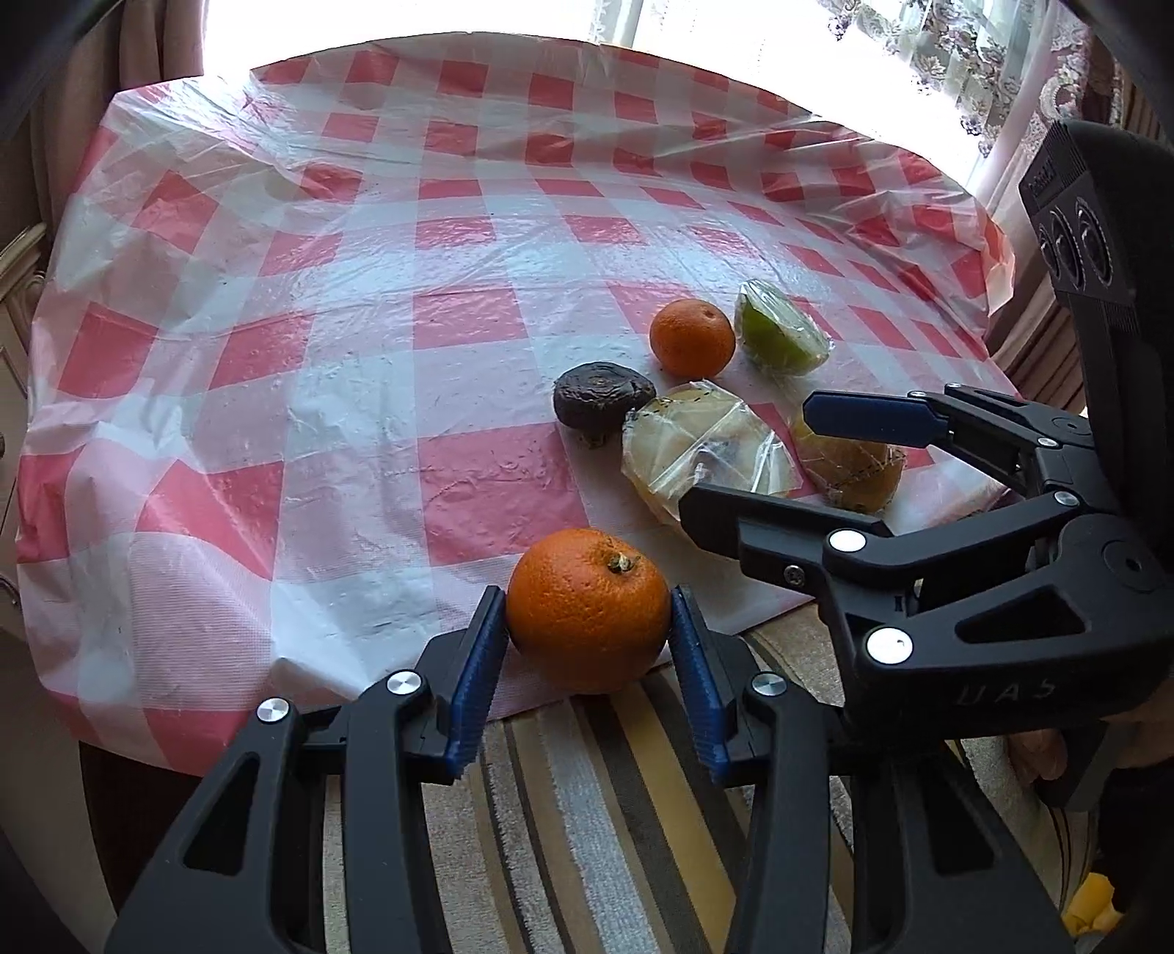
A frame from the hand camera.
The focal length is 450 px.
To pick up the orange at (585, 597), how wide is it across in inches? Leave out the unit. 1.7
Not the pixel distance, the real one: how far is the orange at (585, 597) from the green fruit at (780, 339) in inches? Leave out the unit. 6.6
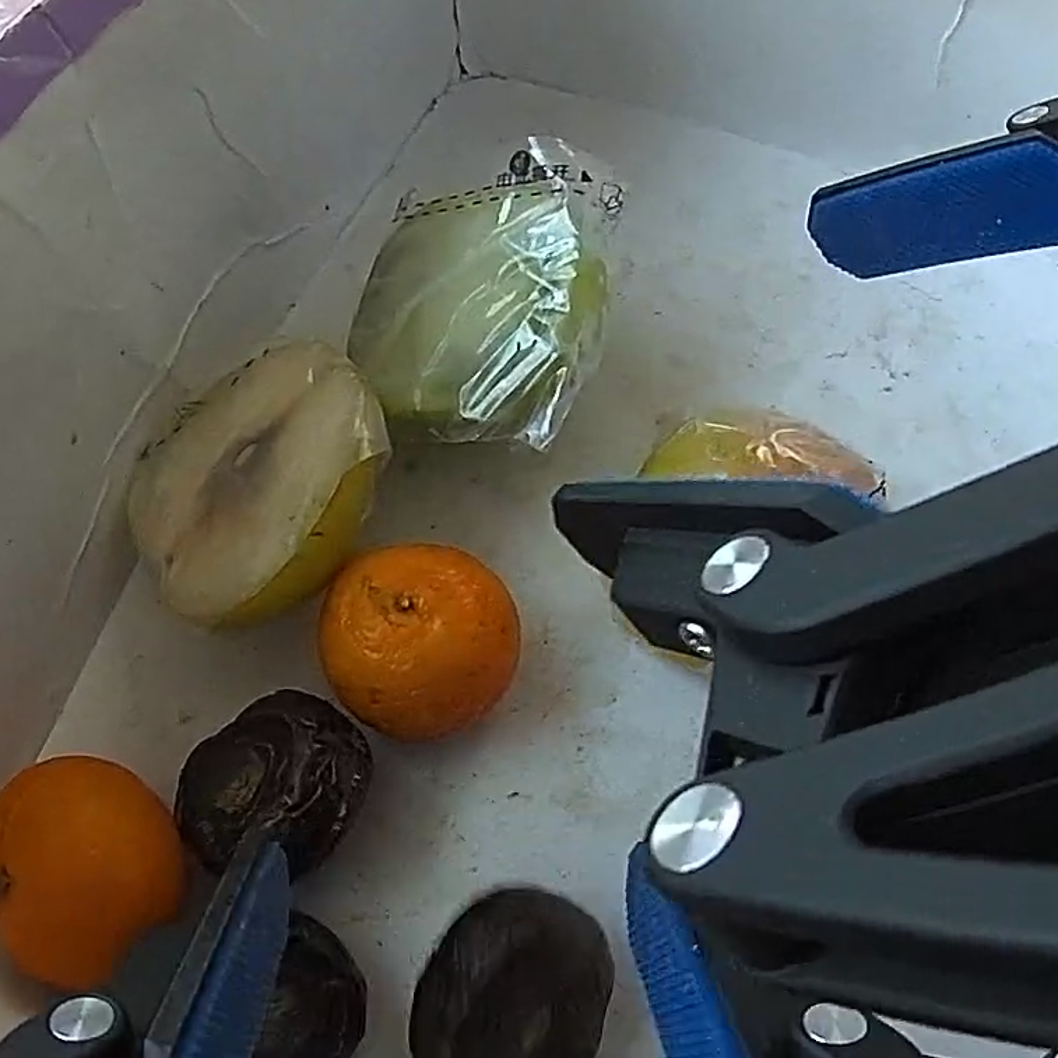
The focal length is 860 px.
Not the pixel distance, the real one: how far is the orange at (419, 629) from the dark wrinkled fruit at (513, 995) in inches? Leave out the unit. 2.5
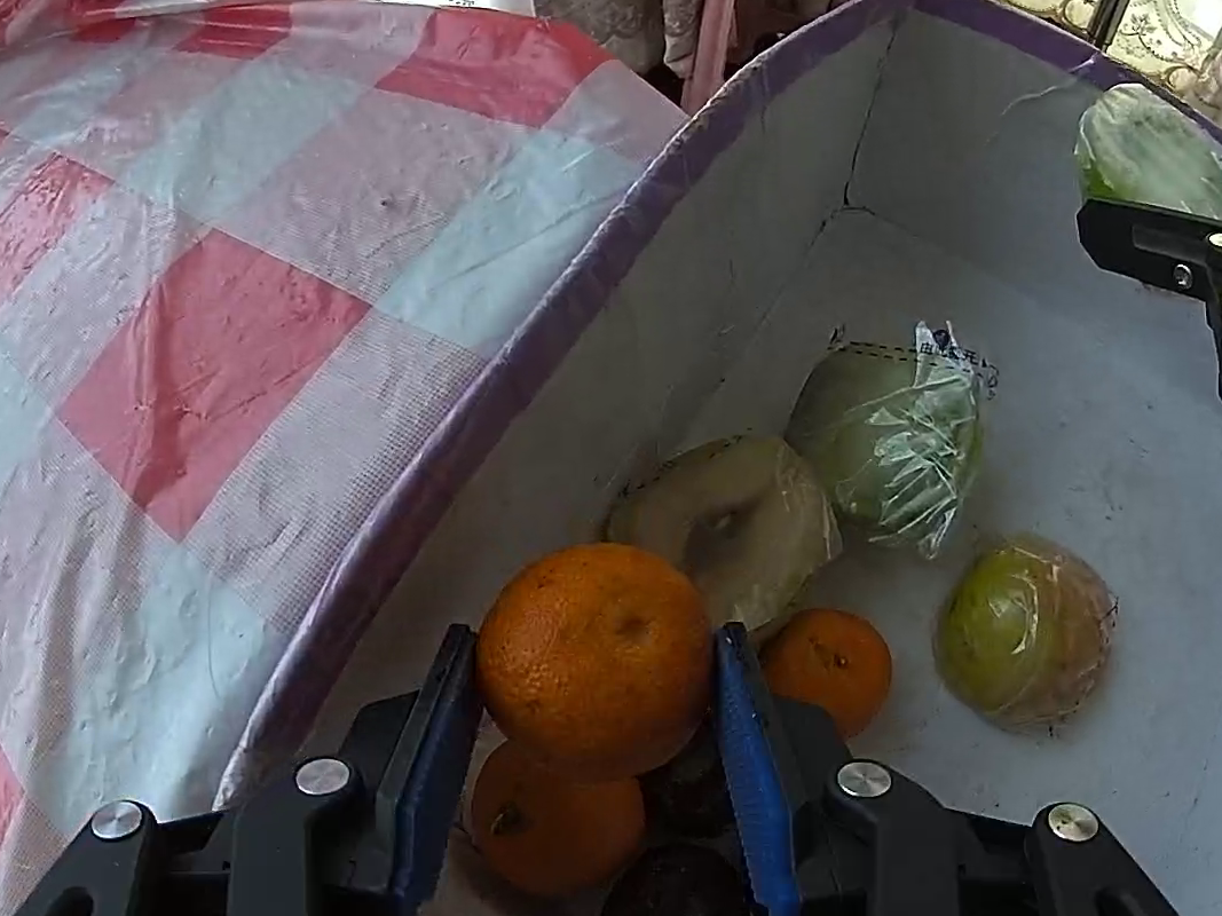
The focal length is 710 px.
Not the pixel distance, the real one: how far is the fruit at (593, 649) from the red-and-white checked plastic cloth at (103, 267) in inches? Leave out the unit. 5.7
